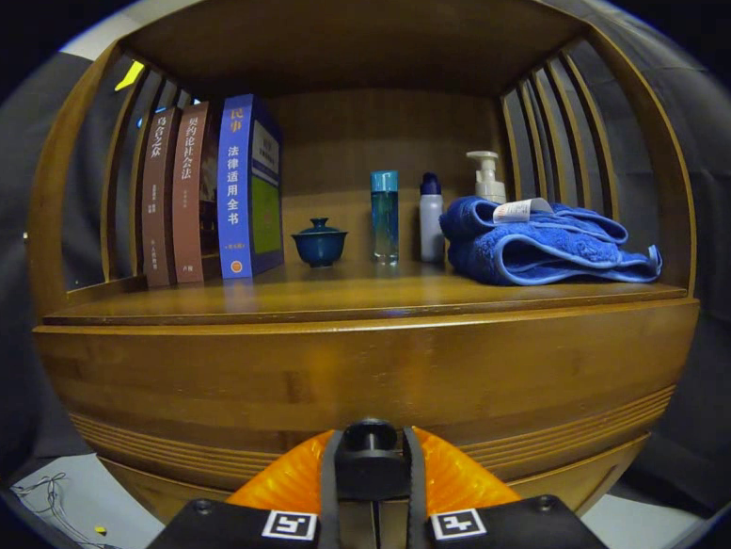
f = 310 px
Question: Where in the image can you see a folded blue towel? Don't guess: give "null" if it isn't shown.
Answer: <548, 241>

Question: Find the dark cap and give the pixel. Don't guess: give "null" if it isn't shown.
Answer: <430, 185>

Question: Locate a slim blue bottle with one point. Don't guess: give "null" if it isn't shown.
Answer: <385, 215>

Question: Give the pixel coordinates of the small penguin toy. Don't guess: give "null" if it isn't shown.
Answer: null

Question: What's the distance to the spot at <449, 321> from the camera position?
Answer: Roughly 133 millimeters.

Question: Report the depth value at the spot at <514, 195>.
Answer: Roughly 469 millimeters.

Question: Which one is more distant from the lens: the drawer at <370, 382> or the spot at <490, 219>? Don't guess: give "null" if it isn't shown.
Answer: The spot at <490, 219>.

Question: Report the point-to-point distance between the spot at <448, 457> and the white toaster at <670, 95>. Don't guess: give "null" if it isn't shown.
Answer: null

